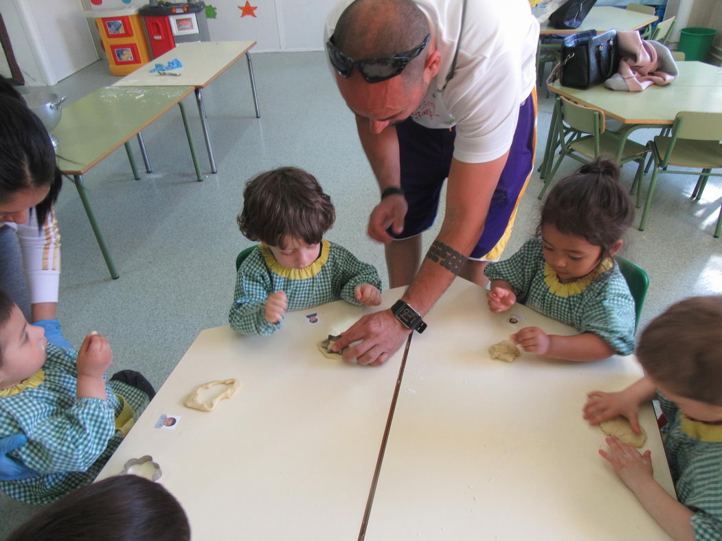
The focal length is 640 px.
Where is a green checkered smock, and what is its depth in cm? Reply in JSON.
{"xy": [295, 285], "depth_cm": 142.0}
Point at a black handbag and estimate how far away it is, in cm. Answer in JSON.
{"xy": [589, 58], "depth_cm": 269.6}
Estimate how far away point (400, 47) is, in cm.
107.1
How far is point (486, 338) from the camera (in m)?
1.27
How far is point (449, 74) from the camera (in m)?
1.21
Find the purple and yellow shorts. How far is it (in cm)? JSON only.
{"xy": [435, 169], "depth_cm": 162.2}
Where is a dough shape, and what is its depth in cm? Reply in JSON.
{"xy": [212, 403], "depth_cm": 116.9}
